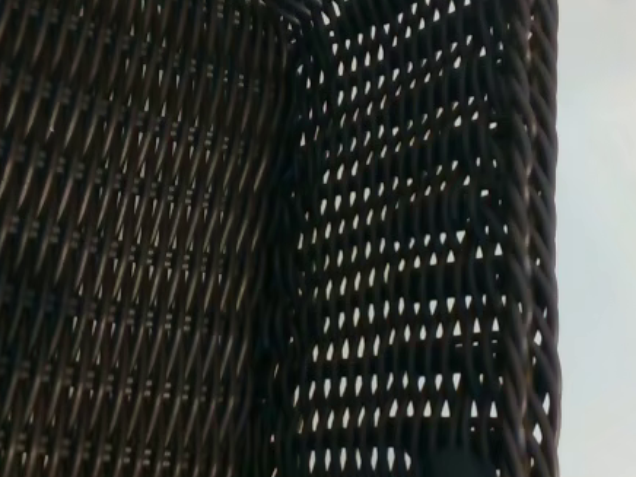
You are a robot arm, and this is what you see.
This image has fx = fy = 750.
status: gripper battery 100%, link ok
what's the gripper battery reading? The gripper battery is at 100%.
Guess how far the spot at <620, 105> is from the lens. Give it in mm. ~438 mm.
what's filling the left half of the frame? dark brown woven wicker, looks like a basket
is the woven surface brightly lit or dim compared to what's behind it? dim, strongly backlit
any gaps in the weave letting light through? yes, lots of them
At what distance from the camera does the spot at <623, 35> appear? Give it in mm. ~452 mm.
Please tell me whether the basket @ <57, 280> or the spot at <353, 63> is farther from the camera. The spot at <353, 63>.
